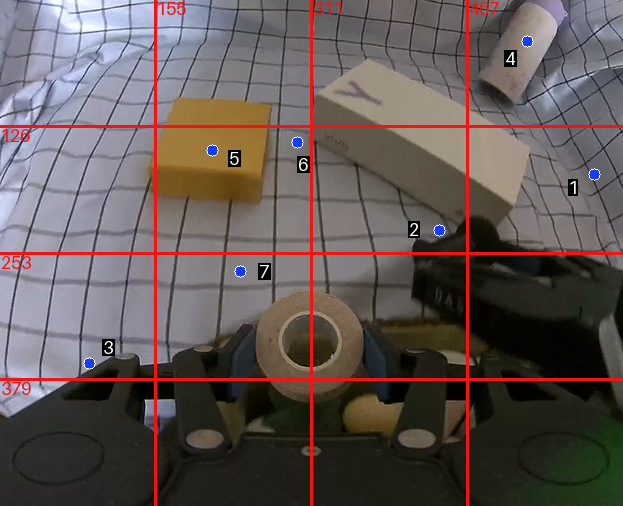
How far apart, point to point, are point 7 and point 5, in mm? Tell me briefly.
~90 millimeters
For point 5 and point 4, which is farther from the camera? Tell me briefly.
I think point 4.
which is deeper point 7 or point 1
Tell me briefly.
Probably point 1.
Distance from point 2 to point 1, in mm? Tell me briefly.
Just about 248 millimeters.
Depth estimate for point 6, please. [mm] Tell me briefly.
304 millimeters or so.
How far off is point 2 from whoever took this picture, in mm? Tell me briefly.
Its depth is about 264 millimeters.
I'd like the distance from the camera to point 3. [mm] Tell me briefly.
It's roughly 194 millimeters from the lens.
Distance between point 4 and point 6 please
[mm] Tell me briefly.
Best guess: 326 millimeters.
